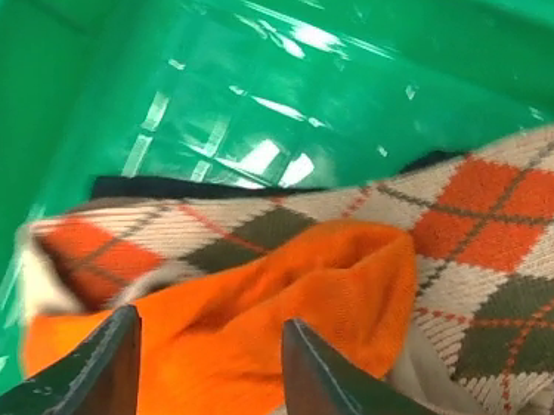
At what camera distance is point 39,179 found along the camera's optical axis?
22.3 centimetres

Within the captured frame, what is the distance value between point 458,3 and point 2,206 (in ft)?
0.550

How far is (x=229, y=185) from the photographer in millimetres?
206

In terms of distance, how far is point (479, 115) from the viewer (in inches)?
7.92

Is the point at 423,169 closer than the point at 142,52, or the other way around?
the point at 423,169

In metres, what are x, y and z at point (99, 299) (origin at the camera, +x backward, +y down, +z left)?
(-0.189, 0.031, 0.060)

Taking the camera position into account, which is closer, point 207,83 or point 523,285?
point 523,285

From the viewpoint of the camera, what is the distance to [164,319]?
0.567 feet

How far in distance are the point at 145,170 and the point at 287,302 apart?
3.63 inches

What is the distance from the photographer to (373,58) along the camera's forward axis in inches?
8.29

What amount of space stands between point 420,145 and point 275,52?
0.062m

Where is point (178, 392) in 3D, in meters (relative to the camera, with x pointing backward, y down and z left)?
(-0.174, 0.057, 0.031)

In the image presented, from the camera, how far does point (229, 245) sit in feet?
0.608

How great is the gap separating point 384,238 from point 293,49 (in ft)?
0.279

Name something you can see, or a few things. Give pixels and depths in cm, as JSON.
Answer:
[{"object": "argyle sock", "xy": [517, 237], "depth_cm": 17.8}, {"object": "plain orange sock", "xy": [325, 281], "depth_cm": 15.9}]

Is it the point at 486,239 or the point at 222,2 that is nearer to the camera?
the point at 486,239

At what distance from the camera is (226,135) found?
22.0 cm

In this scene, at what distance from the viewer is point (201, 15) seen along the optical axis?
22.3cm
